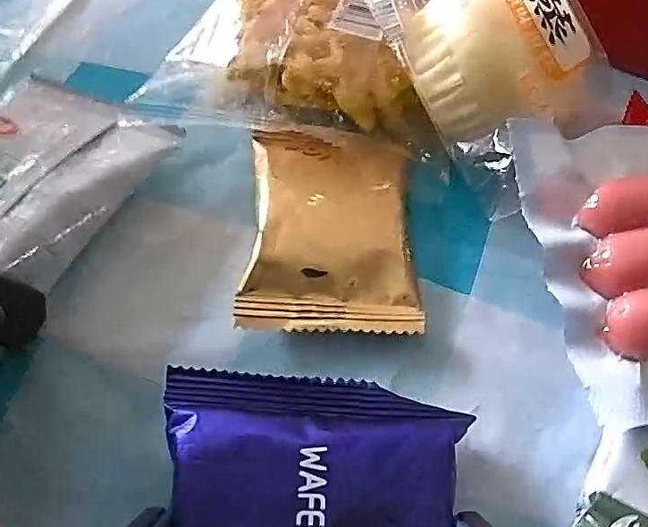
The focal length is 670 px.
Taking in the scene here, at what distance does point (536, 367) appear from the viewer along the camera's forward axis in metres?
0.175

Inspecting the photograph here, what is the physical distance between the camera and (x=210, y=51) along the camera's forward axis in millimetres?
209

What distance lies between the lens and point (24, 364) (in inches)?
6.89

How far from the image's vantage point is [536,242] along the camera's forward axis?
19.6 centimetres

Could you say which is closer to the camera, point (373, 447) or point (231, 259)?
point (373, 447)

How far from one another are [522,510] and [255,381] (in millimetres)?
75

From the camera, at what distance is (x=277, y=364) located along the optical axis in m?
0.175

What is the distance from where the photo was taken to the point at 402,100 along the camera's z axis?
0.201 meters

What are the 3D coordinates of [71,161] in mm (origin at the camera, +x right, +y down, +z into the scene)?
(-74, -32, 185)

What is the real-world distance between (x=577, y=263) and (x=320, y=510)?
3.66 inches

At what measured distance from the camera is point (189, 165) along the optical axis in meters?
0.212

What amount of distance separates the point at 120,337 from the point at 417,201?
97 millimetres

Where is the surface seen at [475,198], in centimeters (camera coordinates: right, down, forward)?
(4.7, -2.1, 20.4)

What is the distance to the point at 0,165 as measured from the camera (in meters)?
0.188

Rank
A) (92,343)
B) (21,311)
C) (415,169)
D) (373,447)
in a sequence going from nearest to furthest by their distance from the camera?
(373,447) → (21,311) → (92,343) → (415,169)

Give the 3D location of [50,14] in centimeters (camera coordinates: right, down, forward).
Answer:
(-11.8, -11.4, 26.4)

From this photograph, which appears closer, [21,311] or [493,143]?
[21,311]

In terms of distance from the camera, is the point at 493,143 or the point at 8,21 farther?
the point at 8,21

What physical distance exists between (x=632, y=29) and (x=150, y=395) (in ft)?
0.729

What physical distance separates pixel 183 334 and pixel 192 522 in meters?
0.064

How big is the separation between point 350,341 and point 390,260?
25 millimetres

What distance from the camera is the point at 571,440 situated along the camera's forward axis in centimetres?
16.4

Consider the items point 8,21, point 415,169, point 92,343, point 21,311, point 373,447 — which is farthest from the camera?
point 8,21
